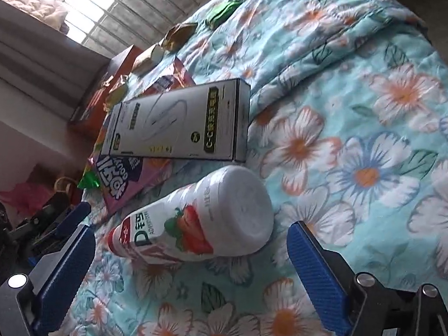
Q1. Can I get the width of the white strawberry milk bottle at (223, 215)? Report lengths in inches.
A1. 2.3

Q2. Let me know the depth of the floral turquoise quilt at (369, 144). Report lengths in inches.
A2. 6.3

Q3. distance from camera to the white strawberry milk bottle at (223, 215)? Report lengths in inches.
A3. 6.3

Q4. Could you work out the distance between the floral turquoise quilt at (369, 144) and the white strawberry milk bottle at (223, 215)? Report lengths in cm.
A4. 12.1

